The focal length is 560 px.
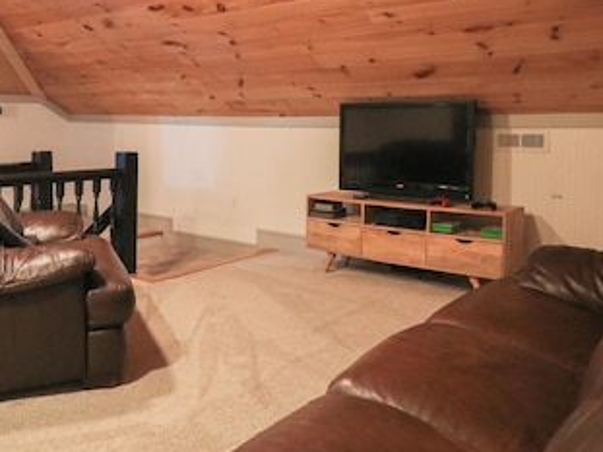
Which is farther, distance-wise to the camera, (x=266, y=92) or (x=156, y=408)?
(x=266, y=92)

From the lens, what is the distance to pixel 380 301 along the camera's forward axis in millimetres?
3950

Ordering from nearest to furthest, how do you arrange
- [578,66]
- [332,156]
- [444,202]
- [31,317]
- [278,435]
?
[278,435] → [31,317] → [578,66] → [444,202] → [332,156]

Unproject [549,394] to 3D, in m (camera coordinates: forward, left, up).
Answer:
(1.56, -0.63, -0.42)

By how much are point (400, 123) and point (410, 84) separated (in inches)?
11.9

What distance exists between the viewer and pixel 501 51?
137 inches

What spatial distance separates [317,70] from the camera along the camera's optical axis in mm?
4273

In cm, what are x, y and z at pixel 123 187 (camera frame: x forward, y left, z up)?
(408, 134, 30)

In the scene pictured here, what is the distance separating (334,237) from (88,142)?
12.4 ft

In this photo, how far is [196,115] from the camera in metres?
5.79

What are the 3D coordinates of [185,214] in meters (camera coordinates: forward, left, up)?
(6.12, 1.30, 0.15)

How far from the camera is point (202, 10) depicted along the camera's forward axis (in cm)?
390

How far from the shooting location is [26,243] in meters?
2.45

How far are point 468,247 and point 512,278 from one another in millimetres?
1513

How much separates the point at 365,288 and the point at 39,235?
2.29 m

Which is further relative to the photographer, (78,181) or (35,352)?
(78,181)

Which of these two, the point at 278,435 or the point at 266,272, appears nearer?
the point at 278,435

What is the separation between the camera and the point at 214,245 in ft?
19.4

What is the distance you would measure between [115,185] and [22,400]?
1993mm

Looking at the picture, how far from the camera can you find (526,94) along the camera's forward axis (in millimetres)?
3847

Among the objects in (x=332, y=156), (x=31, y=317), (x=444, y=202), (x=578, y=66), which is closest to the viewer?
(x=31, y=317)

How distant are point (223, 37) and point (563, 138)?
8.40 feet

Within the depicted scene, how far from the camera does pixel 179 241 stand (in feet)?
20.4
